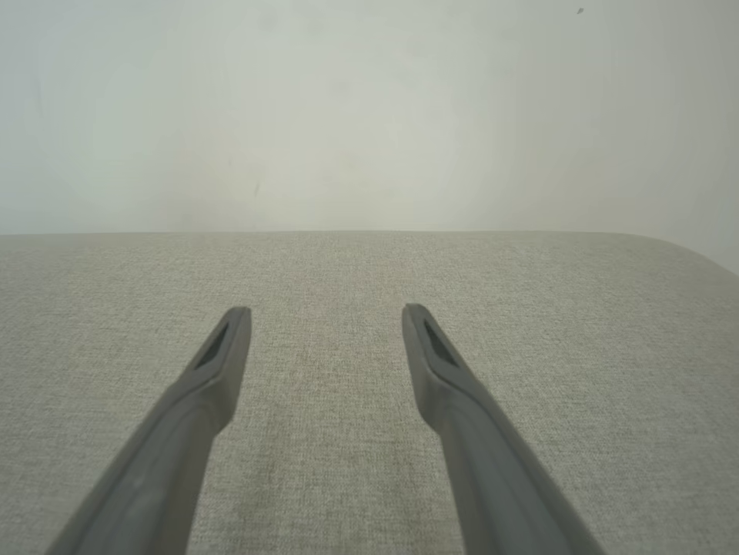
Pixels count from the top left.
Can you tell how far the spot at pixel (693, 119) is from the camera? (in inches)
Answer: 18.9in.
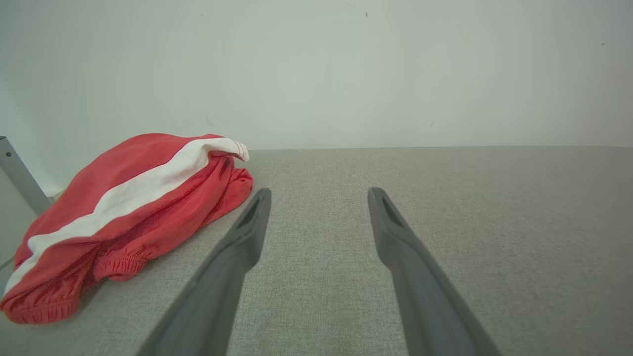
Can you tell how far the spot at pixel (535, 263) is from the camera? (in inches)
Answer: 8.7in.
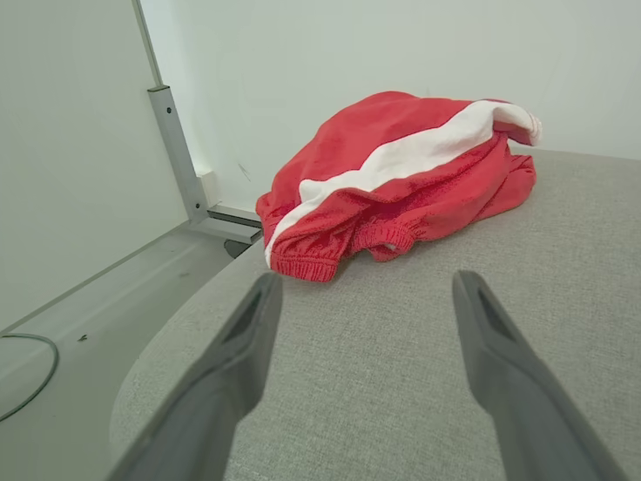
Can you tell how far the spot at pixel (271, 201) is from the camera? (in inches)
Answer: 13.8in.
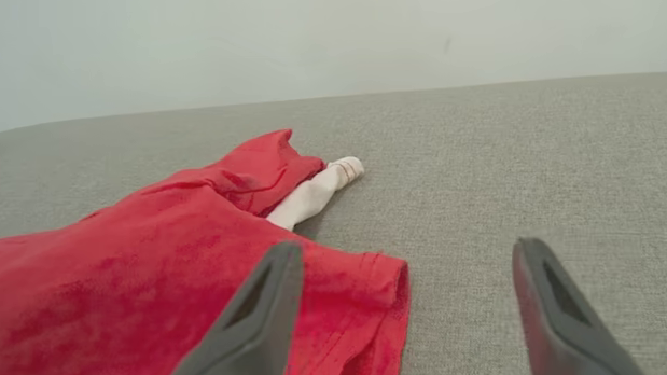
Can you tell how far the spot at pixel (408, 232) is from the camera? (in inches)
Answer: 10.6in.
